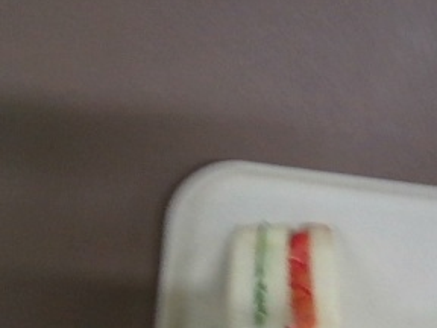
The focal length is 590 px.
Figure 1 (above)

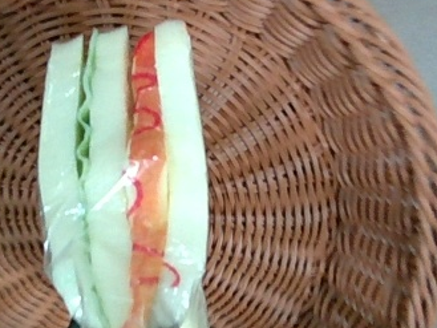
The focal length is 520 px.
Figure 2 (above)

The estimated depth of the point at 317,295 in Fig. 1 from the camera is 0.258 m.
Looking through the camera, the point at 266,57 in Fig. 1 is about 0.289 m away.
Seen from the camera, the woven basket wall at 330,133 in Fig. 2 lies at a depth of 0.251 m.
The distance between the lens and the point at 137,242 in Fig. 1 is 0.301 m.
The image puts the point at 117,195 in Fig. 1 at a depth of 0.298 m.
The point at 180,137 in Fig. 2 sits 0.123 m from the camera.
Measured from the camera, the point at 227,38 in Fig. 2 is 0.237 m away.
